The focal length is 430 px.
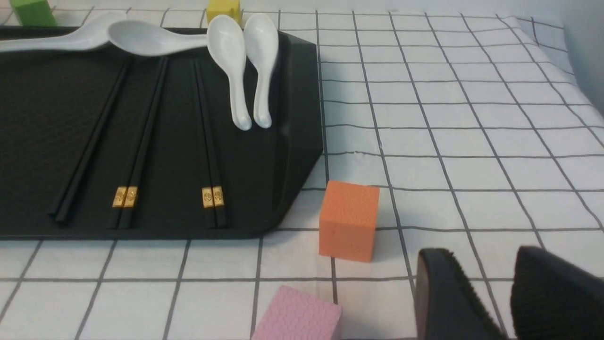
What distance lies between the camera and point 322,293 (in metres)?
0.272

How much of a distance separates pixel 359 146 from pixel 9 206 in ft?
0.928

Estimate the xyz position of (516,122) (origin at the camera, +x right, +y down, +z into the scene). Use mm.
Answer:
(196, -53, 409)

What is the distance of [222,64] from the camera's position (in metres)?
0.445

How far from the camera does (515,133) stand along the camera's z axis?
0.396m

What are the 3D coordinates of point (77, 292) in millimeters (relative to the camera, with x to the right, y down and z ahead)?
(-151, 74, 277)

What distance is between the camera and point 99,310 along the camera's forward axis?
0.877ft

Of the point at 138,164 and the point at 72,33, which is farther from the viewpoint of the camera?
the point at 72,33

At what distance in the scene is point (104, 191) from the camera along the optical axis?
0.338m

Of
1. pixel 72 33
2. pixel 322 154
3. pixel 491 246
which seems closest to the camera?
pixel 491 246

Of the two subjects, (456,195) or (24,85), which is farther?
(24,85)

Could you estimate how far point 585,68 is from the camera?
54.1 centimetres

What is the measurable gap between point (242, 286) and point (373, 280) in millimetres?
85

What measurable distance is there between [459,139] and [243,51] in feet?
0.771

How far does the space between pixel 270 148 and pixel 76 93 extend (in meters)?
0.221

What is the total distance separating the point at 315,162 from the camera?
1.123 ft

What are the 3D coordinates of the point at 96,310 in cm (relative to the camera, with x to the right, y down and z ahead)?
(-13.3, 8.2, 26.7)

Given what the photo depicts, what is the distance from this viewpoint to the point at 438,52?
1.686 ft

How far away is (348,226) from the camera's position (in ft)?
0.889

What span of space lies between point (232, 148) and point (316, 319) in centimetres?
19.8

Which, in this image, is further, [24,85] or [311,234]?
[24,85]

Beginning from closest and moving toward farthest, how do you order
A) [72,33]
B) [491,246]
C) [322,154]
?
1. [491,246]
2. [322,154]
3. [72,33]

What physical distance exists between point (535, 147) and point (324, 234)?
225mm
